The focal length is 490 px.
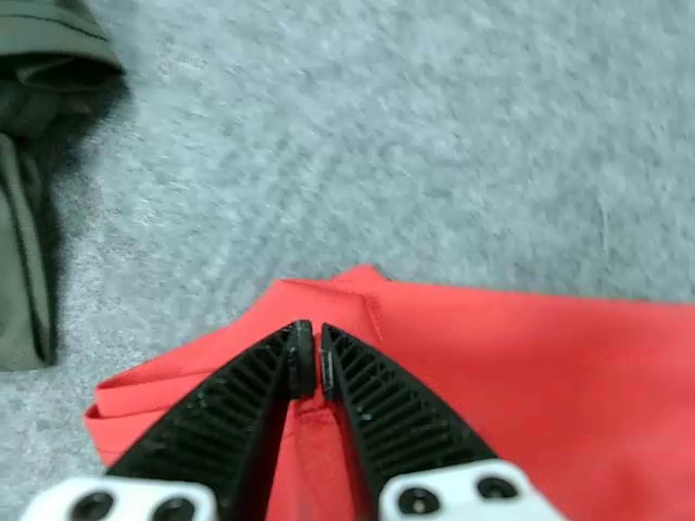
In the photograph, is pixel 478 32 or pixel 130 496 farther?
pixel 478 32

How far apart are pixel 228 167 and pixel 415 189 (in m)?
0.074

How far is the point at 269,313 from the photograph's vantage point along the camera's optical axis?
0.565 ft

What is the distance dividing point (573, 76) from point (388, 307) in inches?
5.18

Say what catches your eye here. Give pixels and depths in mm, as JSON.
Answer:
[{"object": "red shirt", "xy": [521, 390], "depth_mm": 169}]

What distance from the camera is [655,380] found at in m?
0.169

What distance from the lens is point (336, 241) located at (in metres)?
0.191

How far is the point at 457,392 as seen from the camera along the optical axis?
0.169 m

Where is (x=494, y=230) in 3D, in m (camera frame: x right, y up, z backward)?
(0.064, 0.009, -0.197)

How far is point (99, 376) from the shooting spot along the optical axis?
0.179m

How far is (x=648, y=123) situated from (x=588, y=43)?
0.141ft

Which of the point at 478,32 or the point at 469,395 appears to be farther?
the point at 478,32

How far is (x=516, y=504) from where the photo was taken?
0.234ft

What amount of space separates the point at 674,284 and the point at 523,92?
99 mm

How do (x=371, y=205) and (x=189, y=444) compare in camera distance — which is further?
(x=371, y=205)

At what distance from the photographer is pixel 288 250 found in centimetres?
19.0

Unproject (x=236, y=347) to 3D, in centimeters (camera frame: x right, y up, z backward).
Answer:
(-3.4, -3.2, -17.1)

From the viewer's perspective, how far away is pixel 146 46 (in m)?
0.199
